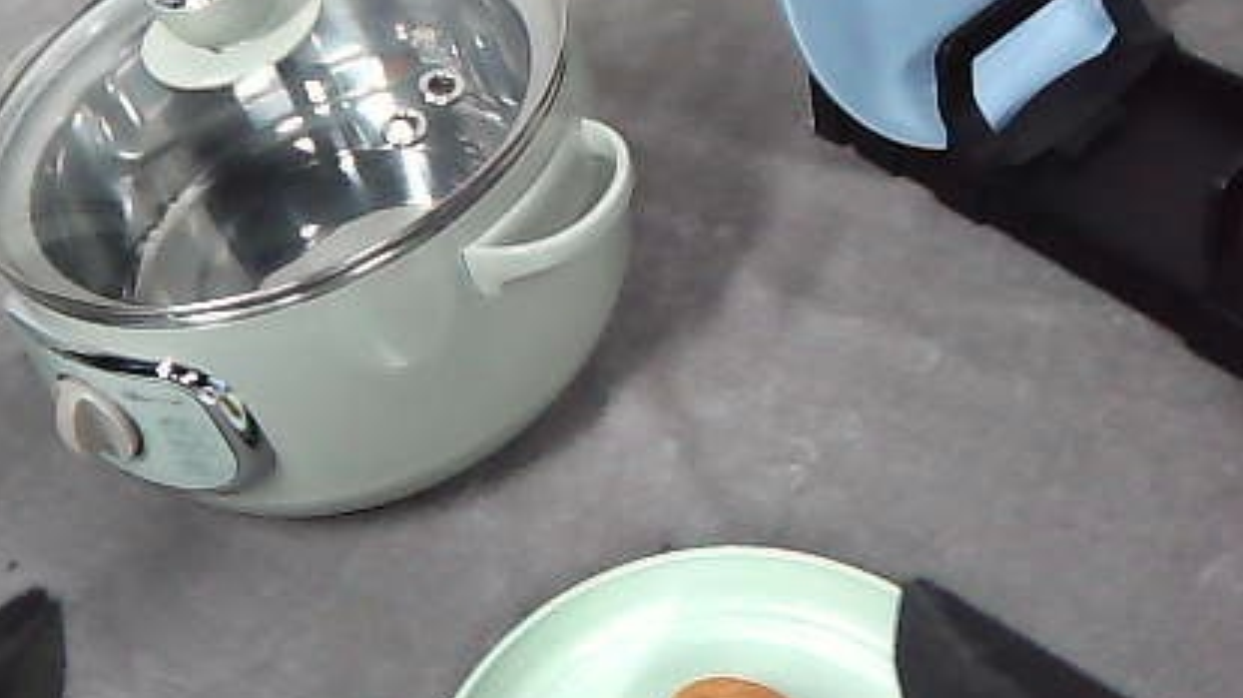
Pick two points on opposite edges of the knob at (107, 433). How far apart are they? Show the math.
Actual span: about 3.4 cm
Opposite edges: (56, 403), (138, 452)
Span in pixels = sqrt((138 - 56)^2 + (452 - 403)^2) = 96 px
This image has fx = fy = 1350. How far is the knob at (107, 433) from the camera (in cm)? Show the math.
Distance = focal length * actual span / span in pixels = 1350 * 3.4 / 96 = 47.8 cm
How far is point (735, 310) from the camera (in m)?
0.565
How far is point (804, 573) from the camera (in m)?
0.453
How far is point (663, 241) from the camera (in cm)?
60.2
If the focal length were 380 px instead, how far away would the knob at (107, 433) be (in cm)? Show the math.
Distance = focal length * actual span / span in pixels = 380 * 3.4 / 96 = 13.5 cm
